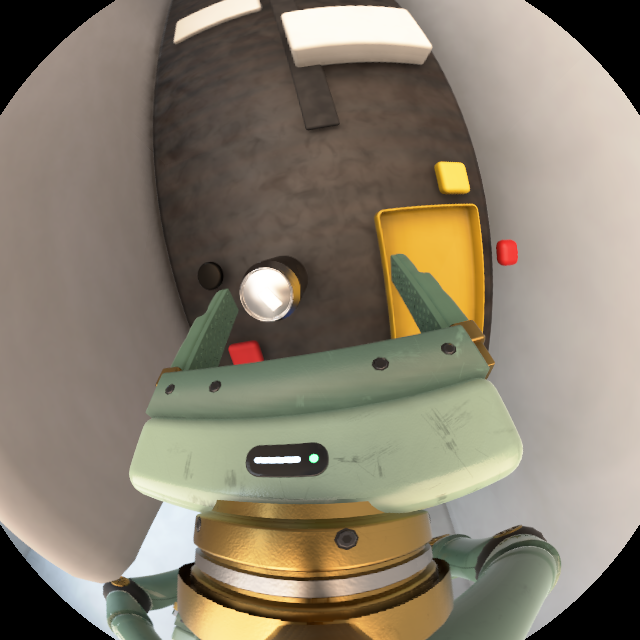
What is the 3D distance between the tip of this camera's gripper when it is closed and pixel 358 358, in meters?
0.096

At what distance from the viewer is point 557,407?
31.3 cm

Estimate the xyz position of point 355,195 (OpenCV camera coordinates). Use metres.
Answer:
(0.049, -0.174, 0.284)

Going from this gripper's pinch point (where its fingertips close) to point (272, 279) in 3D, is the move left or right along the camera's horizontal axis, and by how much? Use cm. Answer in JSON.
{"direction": "left", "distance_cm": 4.0}

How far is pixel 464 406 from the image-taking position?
0.141 feet

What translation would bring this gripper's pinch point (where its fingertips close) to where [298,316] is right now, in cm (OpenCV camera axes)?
(-2.5, 1.9, 19.7)

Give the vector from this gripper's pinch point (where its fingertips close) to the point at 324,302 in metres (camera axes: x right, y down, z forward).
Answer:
(0.014, -0.001, 0.188)

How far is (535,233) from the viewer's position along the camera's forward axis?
34.3cm

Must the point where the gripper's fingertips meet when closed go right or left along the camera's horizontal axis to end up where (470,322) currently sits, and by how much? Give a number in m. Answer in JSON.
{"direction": "right", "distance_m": 0.067}

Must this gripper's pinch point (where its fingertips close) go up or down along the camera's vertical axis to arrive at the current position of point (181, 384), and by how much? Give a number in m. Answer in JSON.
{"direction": "down", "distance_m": 0.047}

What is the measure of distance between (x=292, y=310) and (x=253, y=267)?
0.061 m

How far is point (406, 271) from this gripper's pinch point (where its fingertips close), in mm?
64

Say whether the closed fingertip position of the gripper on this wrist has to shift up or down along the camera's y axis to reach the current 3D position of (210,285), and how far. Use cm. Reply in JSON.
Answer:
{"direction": "up", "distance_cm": 2.5}

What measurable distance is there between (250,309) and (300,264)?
0.327 ft

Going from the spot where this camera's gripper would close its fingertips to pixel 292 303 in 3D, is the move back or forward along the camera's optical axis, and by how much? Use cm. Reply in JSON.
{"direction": "forward", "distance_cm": 8.1}

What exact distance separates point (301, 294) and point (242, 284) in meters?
0.065

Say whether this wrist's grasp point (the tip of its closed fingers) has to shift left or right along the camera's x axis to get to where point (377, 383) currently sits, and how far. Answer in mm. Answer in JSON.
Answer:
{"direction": "right", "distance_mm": 22}

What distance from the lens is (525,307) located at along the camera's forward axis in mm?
440

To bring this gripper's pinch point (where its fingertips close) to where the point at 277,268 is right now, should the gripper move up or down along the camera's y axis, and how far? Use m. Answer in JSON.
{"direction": "up", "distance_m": 0.027}

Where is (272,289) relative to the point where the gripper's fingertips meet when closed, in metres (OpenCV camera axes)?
(-0.041, -0.006, 0.075)
